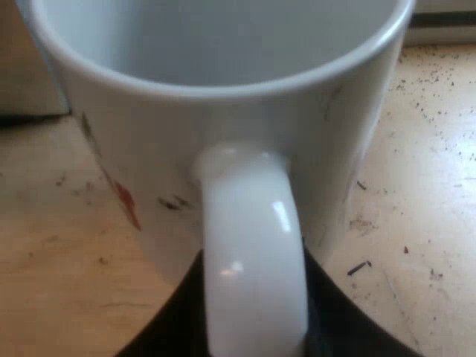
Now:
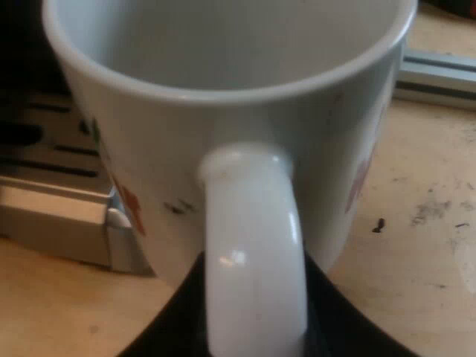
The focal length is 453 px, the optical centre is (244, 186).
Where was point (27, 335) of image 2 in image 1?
out of view
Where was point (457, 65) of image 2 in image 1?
out of view
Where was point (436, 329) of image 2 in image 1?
out of view
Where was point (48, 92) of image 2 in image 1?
out of view
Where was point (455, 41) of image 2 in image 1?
out of view
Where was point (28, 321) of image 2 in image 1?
out of view
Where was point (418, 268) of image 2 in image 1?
out of view
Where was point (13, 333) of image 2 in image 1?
out of view
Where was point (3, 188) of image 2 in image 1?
out of view
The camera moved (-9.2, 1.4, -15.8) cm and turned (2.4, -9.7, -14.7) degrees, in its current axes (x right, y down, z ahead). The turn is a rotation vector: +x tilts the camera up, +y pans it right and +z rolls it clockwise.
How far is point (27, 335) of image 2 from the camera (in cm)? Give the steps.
Match in image 1: out of view, so can't triangulate
Estimated depth ≈ 27.1 cm
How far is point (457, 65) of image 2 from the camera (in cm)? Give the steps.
Match in image 1: out of view, so can't triangulate
Estimated depth ≈ 38.8 cm
